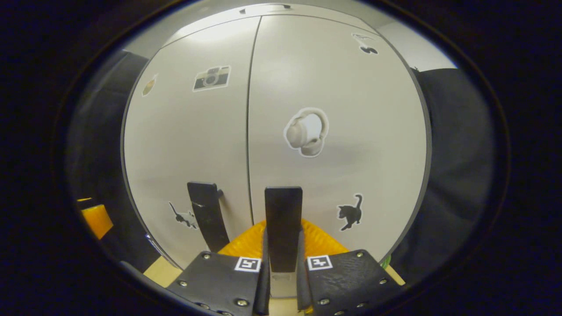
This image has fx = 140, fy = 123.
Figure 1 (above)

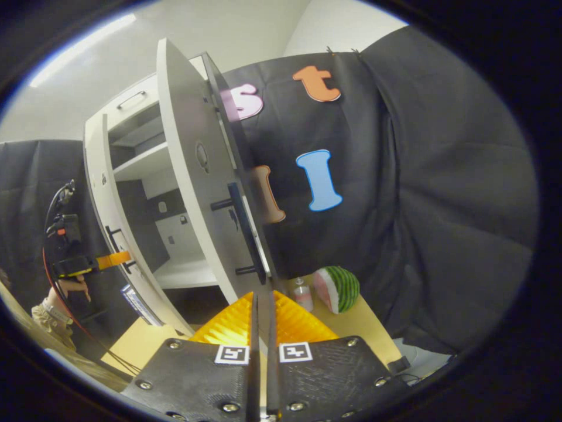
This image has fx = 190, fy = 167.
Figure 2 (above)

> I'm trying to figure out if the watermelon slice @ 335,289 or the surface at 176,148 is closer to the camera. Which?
the surface at 176,148
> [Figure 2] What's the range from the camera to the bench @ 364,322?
~383 millimetres
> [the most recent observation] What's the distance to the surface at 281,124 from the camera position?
~493 millimetres
